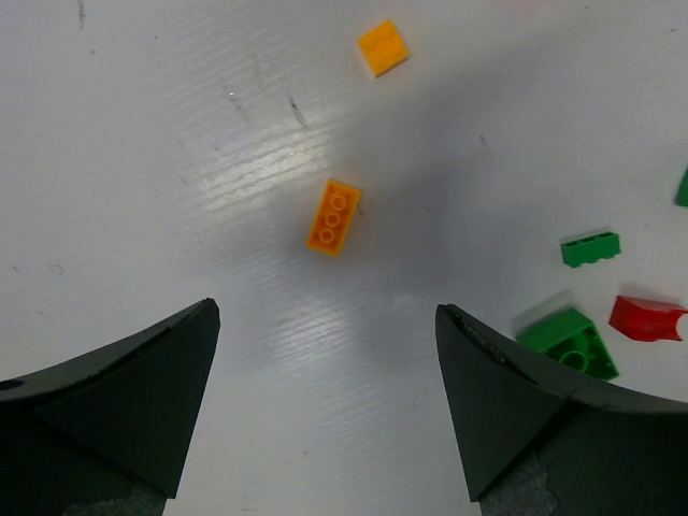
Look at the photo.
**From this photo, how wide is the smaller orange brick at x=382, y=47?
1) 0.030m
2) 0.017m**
2

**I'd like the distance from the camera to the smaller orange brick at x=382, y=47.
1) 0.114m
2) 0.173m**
2

